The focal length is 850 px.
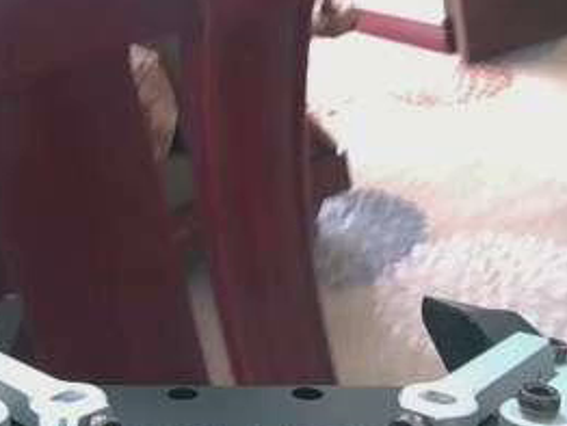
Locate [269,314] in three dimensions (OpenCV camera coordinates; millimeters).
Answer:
(-10, 66, 575)

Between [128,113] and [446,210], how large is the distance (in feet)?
2.674

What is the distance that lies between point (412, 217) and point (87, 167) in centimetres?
80.5

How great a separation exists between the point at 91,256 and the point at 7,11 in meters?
0.555

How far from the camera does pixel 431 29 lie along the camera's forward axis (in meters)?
2.256

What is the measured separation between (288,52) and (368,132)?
146.0cm

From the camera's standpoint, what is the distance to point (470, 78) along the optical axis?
2071 millimetres

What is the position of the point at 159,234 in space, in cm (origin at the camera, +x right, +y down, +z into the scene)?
(-13.6, 2.3, 92.3)

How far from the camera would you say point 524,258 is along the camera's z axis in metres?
1.376

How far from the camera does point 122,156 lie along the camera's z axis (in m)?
0.879

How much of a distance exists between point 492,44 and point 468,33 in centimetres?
7.1

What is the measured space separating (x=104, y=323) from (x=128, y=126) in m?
0.217

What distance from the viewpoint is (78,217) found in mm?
871

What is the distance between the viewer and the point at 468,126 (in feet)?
6.029

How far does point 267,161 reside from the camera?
507mm

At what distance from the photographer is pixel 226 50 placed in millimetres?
436

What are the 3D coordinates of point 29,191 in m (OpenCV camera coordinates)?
(-0.257, -0.022, 0.836)

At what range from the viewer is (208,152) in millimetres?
484
